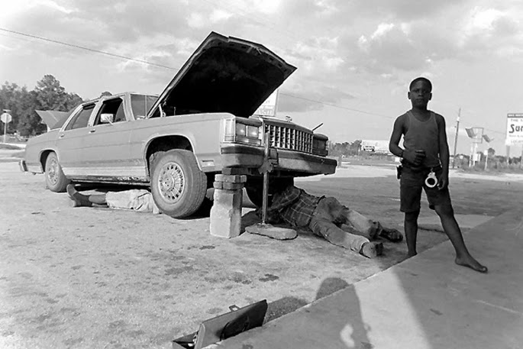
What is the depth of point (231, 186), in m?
4.230
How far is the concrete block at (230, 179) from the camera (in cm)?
425.8
